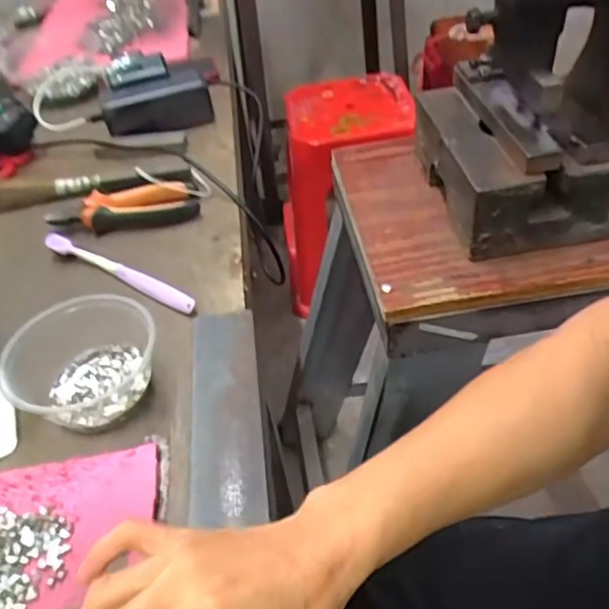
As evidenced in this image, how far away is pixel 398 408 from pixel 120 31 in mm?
762

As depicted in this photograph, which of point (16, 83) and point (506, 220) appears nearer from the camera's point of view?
point (506, 220)

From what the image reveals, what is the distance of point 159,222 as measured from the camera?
1.954ft

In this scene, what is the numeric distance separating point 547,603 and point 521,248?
314 mm

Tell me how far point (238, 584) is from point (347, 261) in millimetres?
620

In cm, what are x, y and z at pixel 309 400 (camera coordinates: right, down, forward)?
(0.8, 17.5, 109.0)

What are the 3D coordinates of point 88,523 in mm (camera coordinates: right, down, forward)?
(-132, 134, 365)

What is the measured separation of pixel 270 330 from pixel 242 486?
1087 millimetres

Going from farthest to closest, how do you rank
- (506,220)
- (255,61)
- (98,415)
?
(255,61) → (506,220) → (98,415)

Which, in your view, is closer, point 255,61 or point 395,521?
point 395,521

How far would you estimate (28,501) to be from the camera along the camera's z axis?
0.38m

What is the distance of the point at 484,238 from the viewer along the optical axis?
1.810 ft

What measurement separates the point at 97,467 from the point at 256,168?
127.9 cm

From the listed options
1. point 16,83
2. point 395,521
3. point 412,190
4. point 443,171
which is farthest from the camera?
point 16,83

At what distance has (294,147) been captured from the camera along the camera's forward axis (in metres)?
1.32

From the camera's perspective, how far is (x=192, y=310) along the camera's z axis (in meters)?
0.50

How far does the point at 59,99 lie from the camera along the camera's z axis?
0.85 meters

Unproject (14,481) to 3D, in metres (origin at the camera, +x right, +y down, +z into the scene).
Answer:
(-0.190, 0.117, 0.392)

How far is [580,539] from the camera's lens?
52.8 centimetres

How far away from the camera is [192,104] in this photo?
29.07 inches

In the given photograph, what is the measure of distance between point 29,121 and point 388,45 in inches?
56.15

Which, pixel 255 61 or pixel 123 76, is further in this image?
pixel 255 61

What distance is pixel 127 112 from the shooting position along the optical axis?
73.6 centimetres
